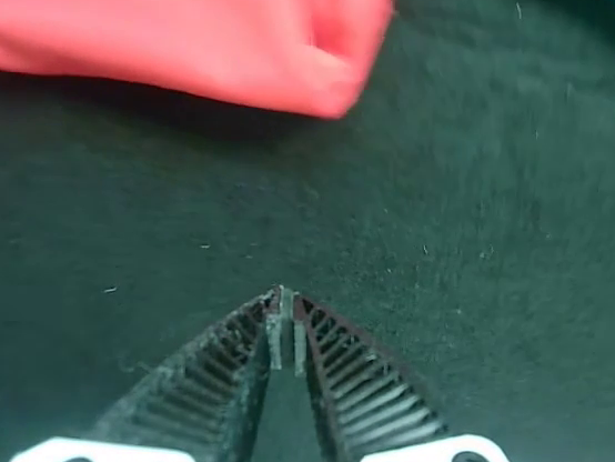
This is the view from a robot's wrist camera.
Prompt: Is the spot at (164, 385) more remote from the camera than the spot at (416, 124)?
A) Yes
B) No
Response: B) No

Prompt: Could you estimate how far the spot at (455, 217) is from the camera?
A) 104 mm
B) 203 mm
Response: B) 203 mm

Prompt: How far does the spot at (34, 355) lie from the point of view of this shot?
A) 200 mm
B) 412 mm
C) 849 mm
Response: A) 200 mm

